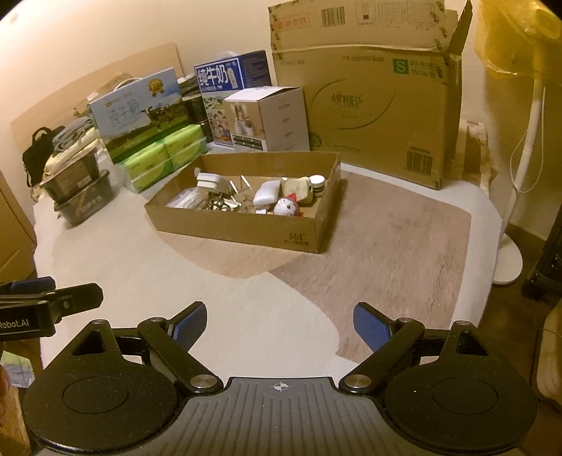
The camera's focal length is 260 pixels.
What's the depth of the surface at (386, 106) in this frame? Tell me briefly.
Around 424 mm.
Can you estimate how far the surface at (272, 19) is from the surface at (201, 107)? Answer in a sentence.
It comes to 400 mm.
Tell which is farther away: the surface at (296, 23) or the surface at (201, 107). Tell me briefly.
Looks like the surface at (201, 107).
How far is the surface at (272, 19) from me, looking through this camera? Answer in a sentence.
It's roughly 448 mm from the lens.
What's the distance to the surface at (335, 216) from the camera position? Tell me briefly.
Approximately 449 mm.
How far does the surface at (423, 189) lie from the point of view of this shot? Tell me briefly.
471 mm.
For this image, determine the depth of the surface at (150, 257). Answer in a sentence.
It's 447 mm away.
